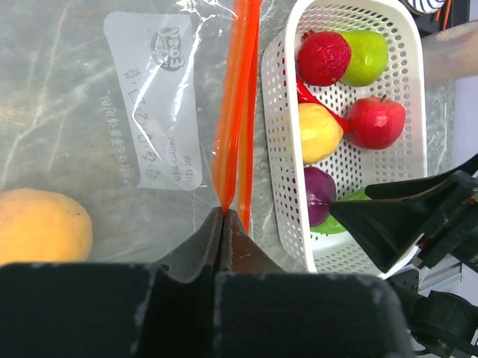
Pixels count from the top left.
<question>What's the grasp width for the fruit seen at [376, 118] in millimetres?</question>
<answer>74 mm</answer>
<question>In three-dimensional space, how far apart are the fruit seen at [376, 118] and the red ball seen at [324, 56] in millimetres?</question>
<answer>112 mm</answer>
<question>What's the camera's distance to the fruit seen at [376, 118] in millimetres?</question>
<answer>384 mm</answer>
